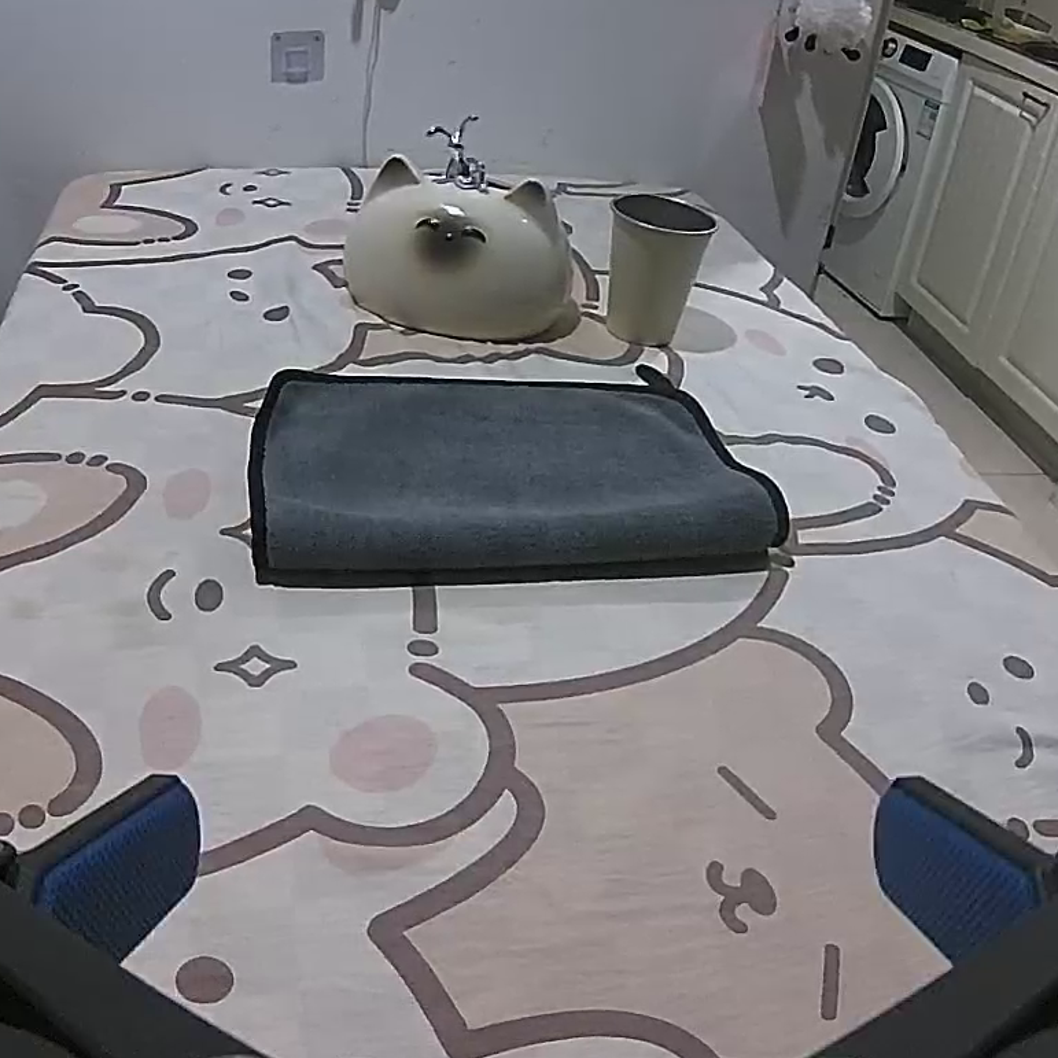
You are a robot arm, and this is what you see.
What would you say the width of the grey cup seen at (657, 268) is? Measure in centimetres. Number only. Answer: 7
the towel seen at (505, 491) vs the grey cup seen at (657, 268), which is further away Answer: grey cup
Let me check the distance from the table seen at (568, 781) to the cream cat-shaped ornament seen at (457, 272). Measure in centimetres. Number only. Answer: 42
